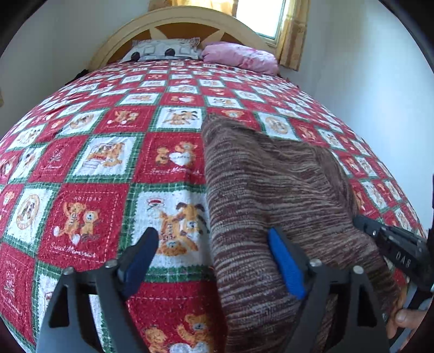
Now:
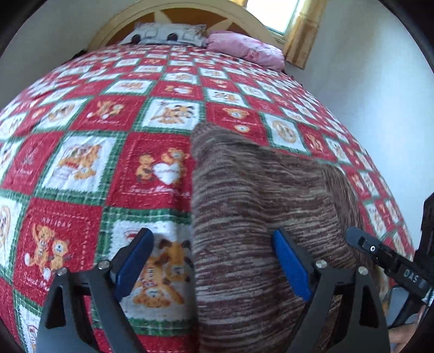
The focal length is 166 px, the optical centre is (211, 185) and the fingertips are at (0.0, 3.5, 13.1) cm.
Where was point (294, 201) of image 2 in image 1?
[287, 172]
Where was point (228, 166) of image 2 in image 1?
[231, 140]
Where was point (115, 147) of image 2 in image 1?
[136, 143]
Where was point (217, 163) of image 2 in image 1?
[223, 138]
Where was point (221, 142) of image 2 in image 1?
[226, 126]
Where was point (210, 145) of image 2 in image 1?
[217, 128]
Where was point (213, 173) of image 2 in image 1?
[221, 145]
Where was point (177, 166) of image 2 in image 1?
[187, 154]
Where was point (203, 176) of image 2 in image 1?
[212, 148]
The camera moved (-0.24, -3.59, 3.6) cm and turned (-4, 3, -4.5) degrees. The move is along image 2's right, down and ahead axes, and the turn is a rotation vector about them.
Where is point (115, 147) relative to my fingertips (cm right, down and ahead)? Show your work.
Match in image 1: (136, 143)
Lens distortion: large, but it has little effect on this depth
With the camera's turn undone = (136, 143) rotated by (4, -3, 4.5) degrees = (128, 123)
Disparity in y = 123 - 147 = -24 px
Pixels from centre = 123 - 185 = -62 px
Depth = (focal length × move down - pixels from centre × move ahead) / disparity = (166 × (-3.59) - (-62) × 3.6) / (-24) = (-595.94 - (-223.2)) / (-24) = -372.74 / (-24) = 15.5 cm
Right of the camera ≈ -10.4 cm
Down from the camera ≈ -4.1 cm
From the fingertips = (right, down, depth) - fingertips = (-10.4, -4.1, 15.5) - (0.0, 3.5, 13.1) = (-10.4, -7.6, 2.4) cm
Between the fingers? no
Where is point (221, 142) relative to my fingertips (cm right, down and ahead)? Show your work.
Match in image 1: (226, 126)
Lens distortion: too large to triangulate
Estimated depth ≈ 13.5 cm
Right of the camera = (x - centre x) × depth / focal length = (221 - 211) × 13.5 / 166 = 0.8 cm
Down from the camera = (y - centre y) × depth / focal length = (142 - 185) × 13.5 / 166 = -3.5 cm
From the fingertips = (right, down, depth) - fingertips = (0.8, -3.5, 13.5) - (0.0, 3.5, 13.1) = (0.8, -7.0, 0.4) cm
Between the fingers? no
